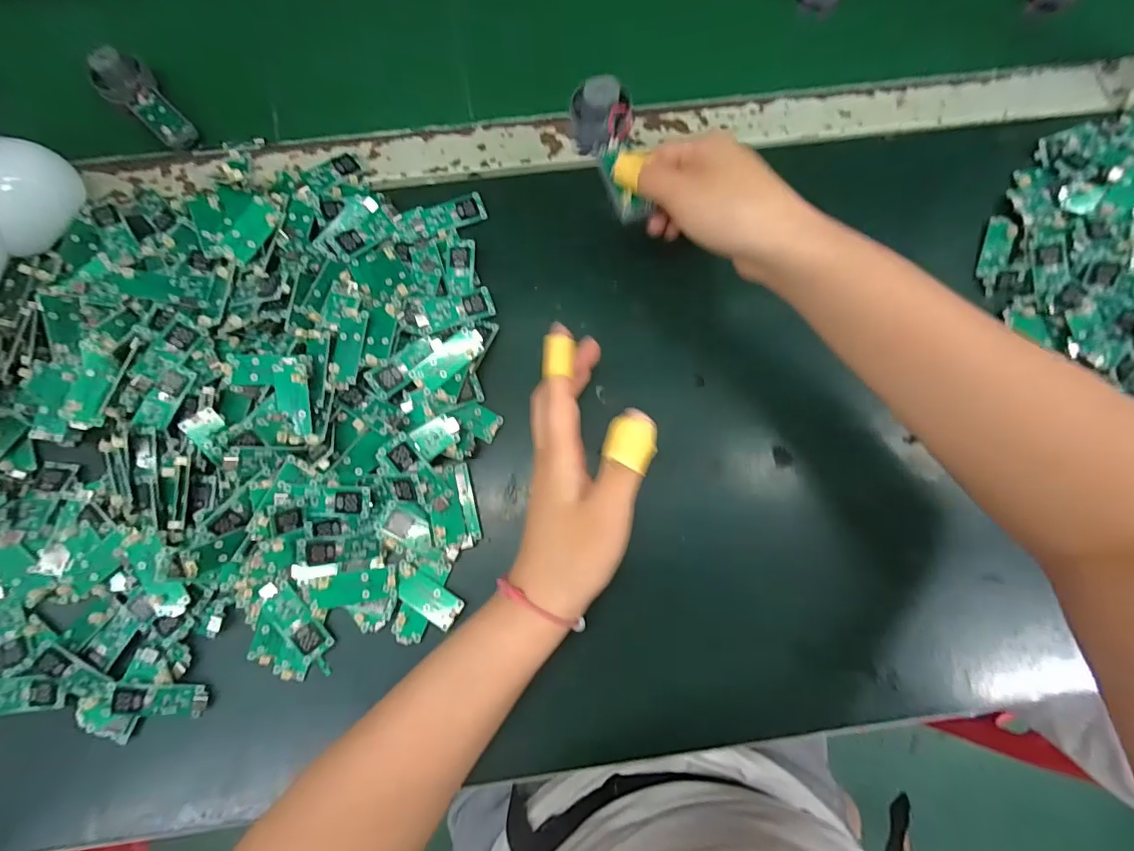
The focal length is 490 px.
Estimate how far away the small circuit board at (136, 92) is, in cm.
36.1
